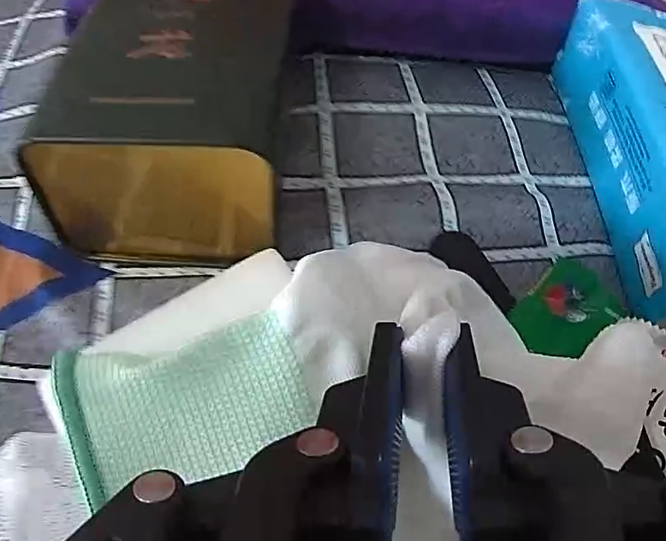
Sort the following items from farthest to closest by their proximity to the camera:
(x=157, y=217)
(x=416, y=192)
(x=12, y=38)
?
(x=12, y=38), (x=416, y=192), (x=157, y=217)

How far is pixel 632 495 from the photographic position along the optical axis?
0.07 metres

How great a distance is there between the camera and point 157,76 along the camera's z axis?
13.9cm

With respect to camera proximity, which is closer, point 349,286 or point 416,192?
point 349,286

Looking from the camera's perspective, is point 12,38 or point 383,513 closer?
point 383,513

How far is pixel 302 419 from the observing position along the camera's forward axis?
0.11m

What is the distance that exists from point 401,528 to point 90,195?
0.12 m

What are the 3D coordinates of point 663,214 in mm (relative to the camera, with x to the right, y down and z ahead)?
(118, -18, 162)

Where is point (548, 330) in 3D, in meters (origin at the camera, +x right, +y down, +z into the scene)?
(0.074, 0.022, 0.171)

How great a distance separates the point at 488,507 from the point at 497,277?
128mm

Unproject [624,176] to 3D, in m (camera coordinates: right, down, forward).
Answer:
(0.117, -0.036, 0.187)

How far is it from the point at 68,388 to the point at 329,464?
0.07 metres

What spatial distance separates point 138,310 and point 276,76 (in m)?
0.09

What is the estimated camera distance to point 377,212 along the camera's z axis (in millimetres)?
198

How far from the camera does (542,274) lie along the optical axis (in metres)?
0.19

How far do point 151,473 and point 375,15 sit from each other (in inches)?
8.40

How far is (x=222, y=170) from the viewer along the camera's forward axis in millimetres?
138

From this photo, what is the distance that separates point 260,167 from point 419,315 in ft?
0.18

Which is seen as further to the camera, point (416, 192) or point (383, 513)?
point (416, 192)

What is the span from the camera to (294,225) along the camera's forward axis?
0.19 metres

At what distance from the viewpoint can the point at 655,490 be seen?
0.07 metres

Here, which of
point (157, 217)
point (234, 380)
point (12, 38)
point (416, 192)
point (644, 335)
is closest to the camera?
point (234, 380)

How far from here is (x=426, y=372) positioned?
11.0 cm
